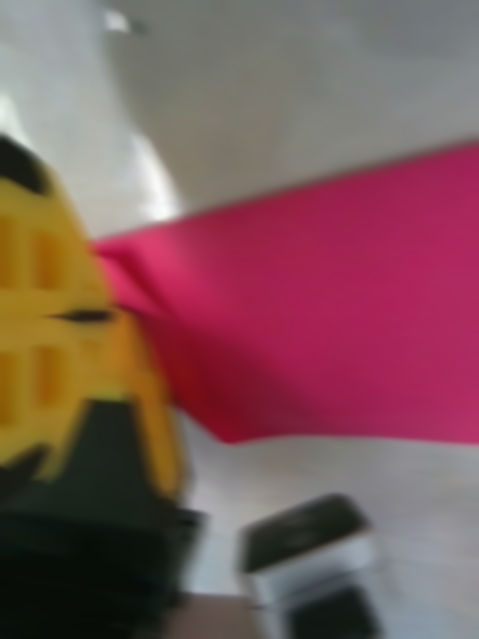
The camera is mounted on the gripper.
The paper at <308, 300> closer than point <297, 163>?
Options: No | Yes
No
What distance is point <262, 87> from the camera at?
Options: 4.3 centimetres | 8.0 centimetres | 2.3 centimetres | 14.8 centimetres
8.0 centimetres
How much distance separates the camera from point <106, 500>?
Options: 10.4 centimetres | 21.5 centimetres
10.4 centimetres
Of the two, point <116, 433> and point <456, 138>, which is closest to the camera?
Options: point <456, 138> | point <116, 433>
point <456, 138>
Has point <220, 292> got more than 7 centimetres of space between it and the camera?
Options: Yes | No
Yes
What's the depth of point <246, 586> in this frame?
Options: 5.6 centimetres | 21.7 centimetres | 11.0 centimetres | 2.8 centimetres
11.0 centimetres
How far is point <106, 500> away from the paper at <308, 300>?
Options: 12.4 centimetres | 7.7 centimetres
7.7 centimetres
